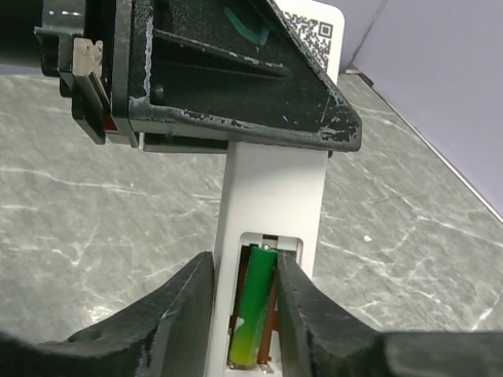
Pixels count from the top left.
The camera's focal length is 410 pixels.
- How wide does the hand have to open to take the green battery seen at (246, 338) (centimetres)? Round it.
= 1
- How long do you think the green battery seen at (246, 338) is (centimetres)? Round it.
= 5
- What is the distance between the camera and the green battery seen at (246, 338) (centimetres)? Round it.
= 15
